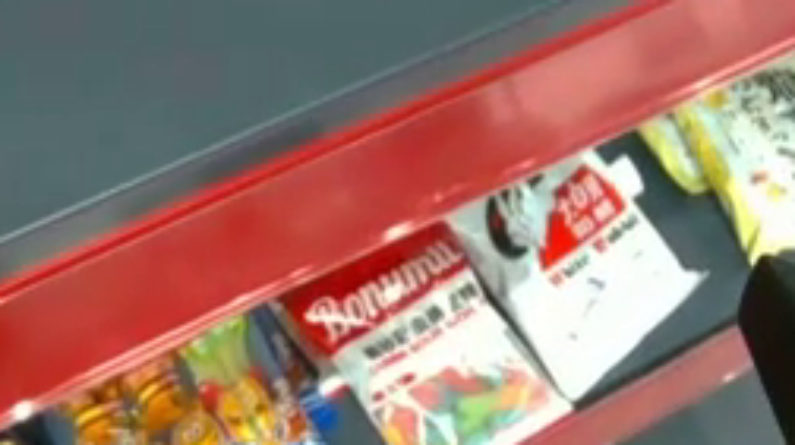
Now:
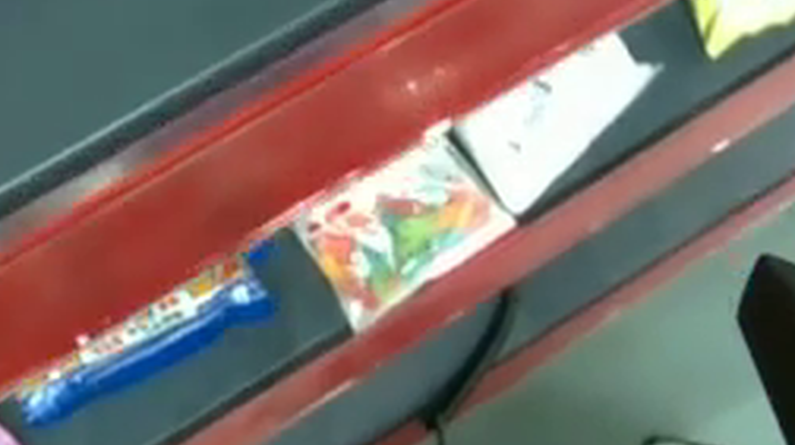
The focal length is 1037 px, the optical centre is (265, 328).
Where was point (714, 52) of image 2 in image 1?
[757, 262]
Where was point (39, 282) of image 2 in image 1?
[167, 259]
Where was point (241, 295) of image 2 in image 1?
out of view
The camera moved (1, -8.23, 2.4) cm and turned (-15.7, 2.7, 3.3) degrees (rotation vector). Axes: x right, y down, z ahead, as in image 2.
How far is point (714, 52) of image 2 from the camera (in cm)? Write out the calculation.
In image 1: (757, 262)
Lens distortion: small
Corrected for the turn = (757, 262) rotated by (15.7, -2.7, -3.3) degrees = (713, -60)
Parallax in y = -60 - 52 = -112 px
Pixels from centre = -60 - 328 = -388 px
Depth = (focal length * move down - pixels from centre * move ahead) / parallax = (1037 * (-8.23) - (-388) * 2.4) / (-112) = (-8534.51 - (-931.2)) / (-112) = -7603.31 / (-112) = 67.9 cm
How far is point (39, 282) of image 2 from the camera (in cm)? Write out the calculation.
In image 1: (167, 259)
Lens distortion: small
Corrected for the turn = (167, 259) rotated by (15.7, -2.7, -3.3) degrees = (97, -33)
Parallax in y = -33 - 282 = -315 px
Pixels from centre = -33 - 328 = -361 px
Depth = (focal length * move down - pixels from centre * move ahead) / parallax = (1037 * (-8.23) - (-361) * 2.4) / (-315) = (-8534.51 - (-866.4)) / (-315) = -7668.11 / (-315) = 24.3 cm
